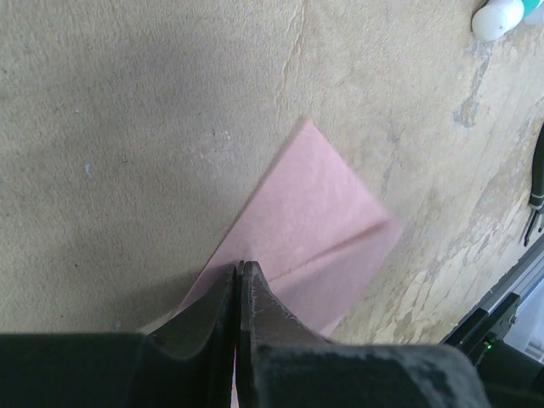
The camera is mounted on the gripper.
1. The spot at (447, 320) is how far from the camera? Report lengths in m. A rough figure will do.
Roughly 0.37 m.
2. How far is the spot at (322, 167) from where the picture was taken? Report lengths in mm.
The depth is 164 mm.
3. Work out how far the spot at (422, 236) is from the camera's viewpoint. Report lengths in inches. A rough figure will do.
Maybe 10 in.
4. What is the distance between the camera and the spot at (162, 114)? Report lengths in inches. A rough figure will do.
The camera is 4 in from the spot at (162, 114).
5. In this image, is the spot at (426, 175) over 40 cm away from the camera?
no
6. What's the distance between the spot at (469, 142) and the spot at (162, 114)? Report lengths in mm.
roughly 221 mm
